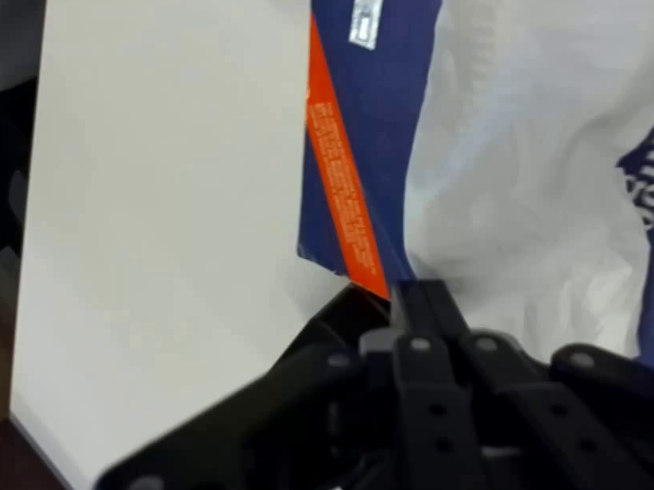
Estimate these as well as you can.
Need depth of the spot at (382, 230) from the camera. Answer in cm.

About 30.1 cm

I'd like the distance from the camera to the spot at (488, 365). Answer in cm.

About 12.0 cm

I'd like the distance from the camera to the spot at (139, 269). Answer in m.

About 0.581 m

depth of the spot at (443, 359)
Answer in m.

About 0.122 m

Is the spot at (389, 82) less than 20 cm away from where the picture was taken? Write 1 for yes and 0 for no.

0

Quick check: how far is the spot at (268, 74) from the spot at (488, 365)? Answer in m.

About 0.284 m

